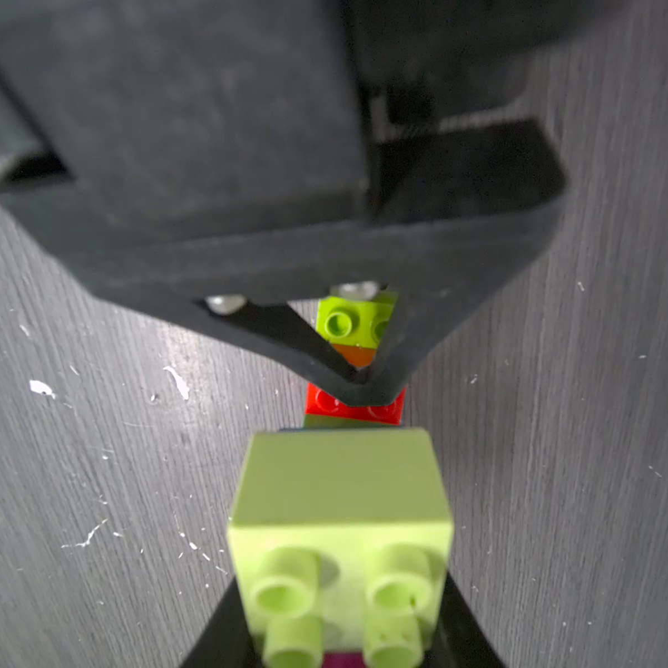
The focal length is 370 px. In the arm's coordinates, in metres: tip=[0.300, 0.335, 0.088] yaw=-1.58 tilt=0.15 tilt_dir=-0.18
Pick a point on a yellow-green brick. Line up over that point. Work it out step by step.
Yellow-green brick: pixel (340, 530)
Spot straight below the gripper: (351, 404)
Gap right in the picture: about -0.002 m
Gap up in the picture: about 0.036 m, after correcting for the viewing angle (in raw pixels, the point is below the landing spot)
Picture right, in the arm's axes = (cos(yaw), sin(yaw)) = (cos(-1.58), sin(-1.58)) = (-0.009, -1.000)
Picture up, in the arm's axes = (-sin(yaw), cos(yaw)) = (1.000, -0.009)
Move = gap right * picture right + gap up * picture up = -0.002 * (-0.009, -1.000) + 0.036 * (1.000, -0.009) = (0.036, 0.002) m
Target = tip + move = (0.300, 0.335) + (0.036, 0.002) = (0.336, 0.337) m
Length of the move = sqrt(0.036^2 + 0.002^2) = 0.036 m
Already lined up (within 0.02 m)? 0.036 >= 0.02, so no
